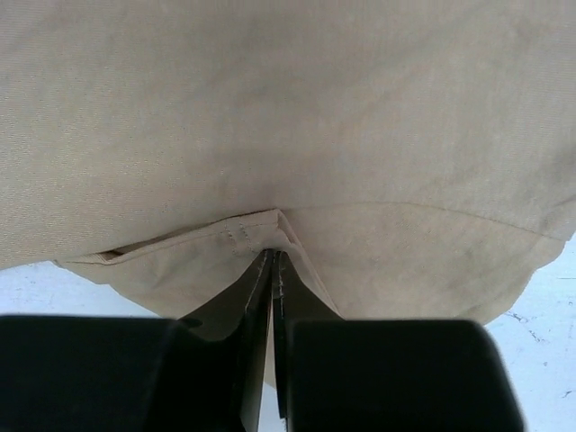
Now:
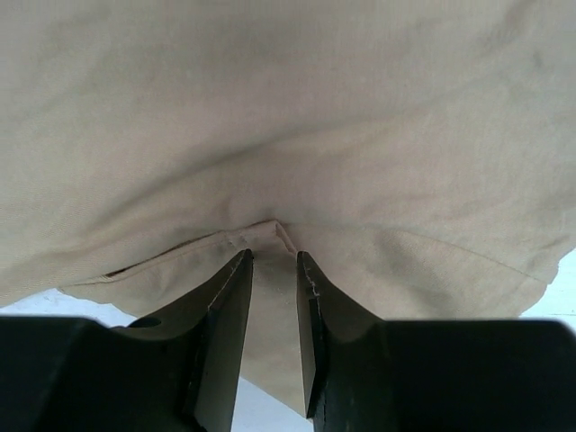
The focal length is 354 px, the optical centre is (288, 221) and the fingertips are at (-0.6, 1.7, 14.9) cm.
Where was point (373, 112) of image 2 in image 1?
[365, 56]
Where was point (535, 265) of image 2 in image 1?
[549, 224]
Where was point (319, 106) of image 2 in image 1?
[307, 46]
